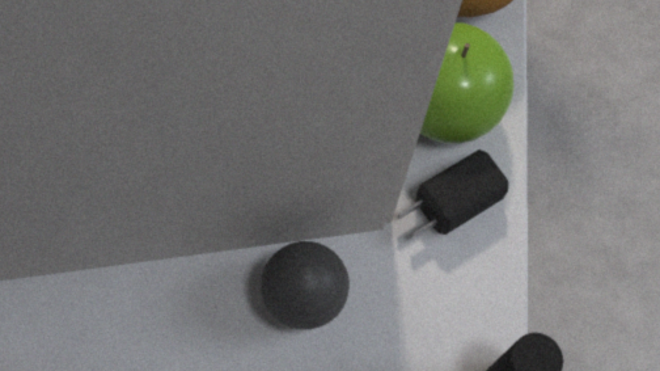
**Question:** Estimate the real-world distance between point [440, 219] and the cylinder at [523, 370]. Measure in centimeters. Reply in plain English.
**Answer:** About 9.9 centimetres, straight-line.

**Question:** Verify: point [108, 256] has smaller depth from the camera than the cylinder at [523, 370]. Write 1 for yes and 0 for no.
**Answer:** 0

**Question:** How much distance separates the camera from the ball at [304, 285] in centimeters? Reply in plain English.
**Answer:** Roughly 43.1 centimetres.

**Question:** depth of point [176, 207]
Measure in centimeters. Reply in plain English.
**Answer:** Looks like 41.5 centimetres.

